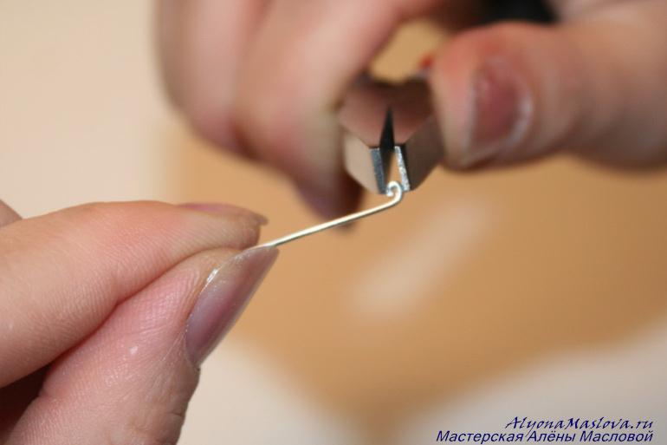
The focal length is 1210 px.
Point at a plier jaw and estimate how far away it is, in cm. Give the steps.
Position in the image: (389, 148)
Endpoints: (345, 166), (442, 146)
Size in pixels = sqrt((442 - 345)^2 + (166 - 146)^2) = 99 px
Actual size ≈ 1.2 cm
Distance = focal length * actual size / size in pixels = 1210 * 1.2 / 99 = 14.7 cm
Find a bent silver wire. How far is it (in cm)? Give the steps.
Position in the image: (342, 220)
Endpoints: (255, 248), (403, 193)
Size in pixels = sqrt((403 - 255)^2 + (248 - 193)^2) = 158 px
Actual size ≈ 1.9 cm
Distance = focal length * actual size / size in pixels = 1210 * 1.9 / 158 = 14.6 cm
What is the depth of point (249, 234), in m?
0.16
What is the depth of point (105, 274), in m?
0.14
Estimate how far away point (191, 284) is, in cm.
14.4
